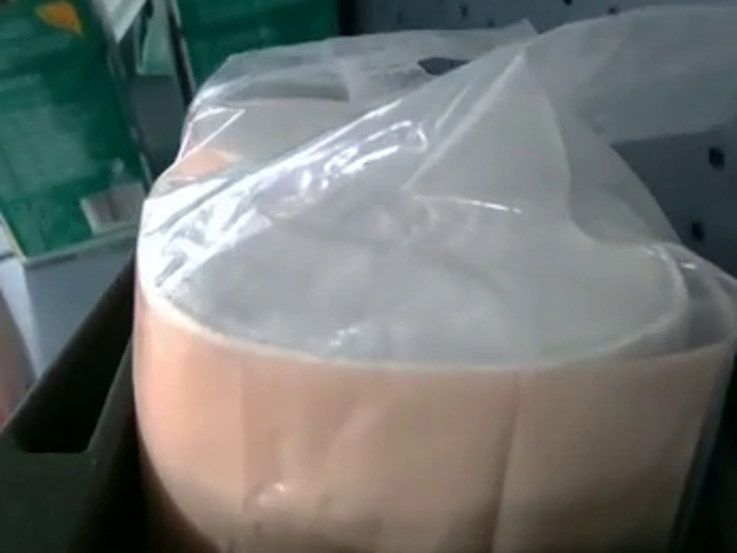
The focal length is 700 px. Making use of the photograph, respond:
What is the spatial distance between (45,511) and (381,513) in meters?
0.04

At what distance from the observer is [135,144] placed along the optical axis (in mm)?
442

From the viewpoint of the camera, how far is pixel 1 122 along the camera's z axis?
1.312 ft

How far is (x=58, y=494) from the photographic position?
0.251 ft

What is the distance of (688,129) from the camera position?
218mm

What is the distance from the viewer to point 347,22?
467mm

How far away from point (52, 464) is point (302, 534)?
0.102 ft

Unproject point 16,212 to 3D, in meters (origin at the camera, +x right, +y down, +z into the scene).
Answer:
(-0.230, -0.042, 0.437)

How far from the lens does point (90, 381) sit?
0.313ft

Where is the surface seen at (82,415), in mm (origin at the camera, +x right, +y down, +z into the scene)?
(-39, 19, 91)

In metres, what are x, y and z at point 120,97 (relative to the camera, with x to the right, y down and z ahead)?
(-0.153, -0.111, 0.418)

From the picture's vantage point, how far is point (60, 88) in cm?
40.1

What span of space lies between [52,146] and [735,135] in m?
0.38

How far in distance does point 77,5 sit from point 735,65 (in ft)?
1.10

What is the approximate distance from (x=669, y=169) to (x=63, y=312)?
34.1 centimetres

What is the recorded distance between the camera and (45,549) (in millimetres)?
70

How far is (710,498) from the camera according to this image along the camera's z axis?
8.6 cm
